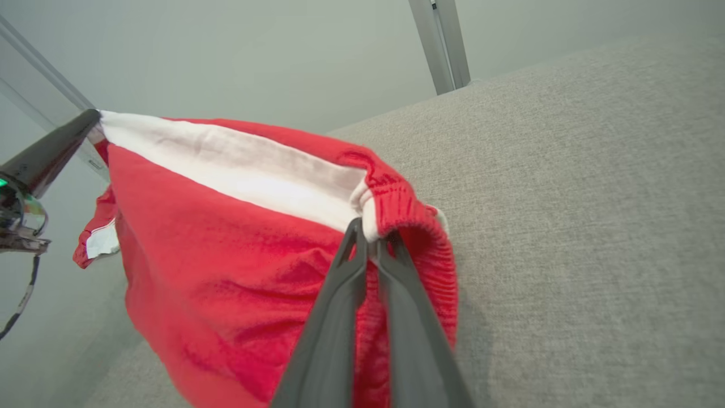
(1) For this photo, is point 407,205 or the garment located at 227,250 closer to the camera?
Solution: Point 407,205
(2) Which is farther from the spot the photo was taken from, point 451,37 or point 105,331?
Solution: Point 451,37
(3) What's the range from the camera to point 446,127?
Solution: ~9.7 inches
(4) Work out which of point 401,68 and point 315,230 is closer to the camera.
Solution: Point 315,230
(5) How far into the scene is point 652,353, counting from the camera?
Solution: ~3.7 inches
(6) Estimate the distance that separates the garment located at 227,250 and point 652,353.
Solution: ~7.1 inches
